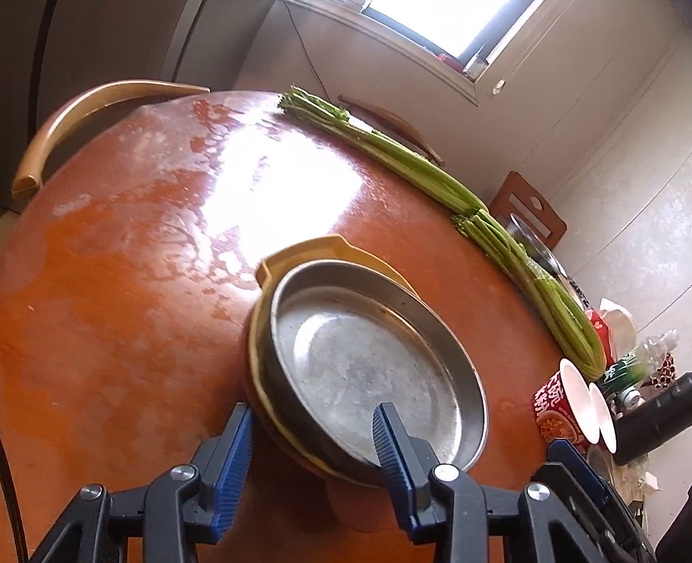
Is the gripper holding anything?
The gripper's open jaws are at the near edge of a round metal pan, but they don't appear to be gripping anything.
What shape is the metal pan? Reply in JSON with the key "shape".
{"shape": "round"}
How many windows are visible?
There is one window visible.
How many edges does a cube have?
Twelve edges
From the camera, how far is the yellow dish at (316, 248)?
18.6 centimetres
